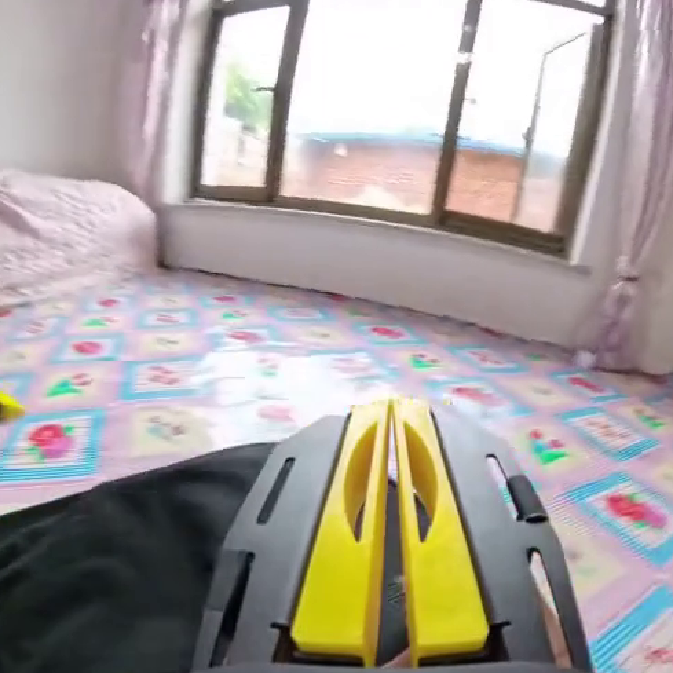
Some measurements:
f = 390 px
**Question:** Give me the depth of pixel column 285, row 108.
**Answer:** 2.08 metres

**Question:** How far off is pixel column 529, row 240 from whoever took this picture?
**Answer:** 1.71 metres

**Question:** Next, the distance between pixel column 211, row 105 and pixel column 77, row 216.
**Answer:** 1.10 metres

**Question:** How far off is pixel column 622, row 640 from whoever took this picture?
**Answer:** 0.33 metres

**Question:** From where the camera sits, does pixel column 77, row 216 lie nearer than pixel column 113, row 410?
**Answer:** no

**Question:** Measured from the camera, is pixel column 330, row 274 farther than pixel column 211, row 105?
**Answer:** no

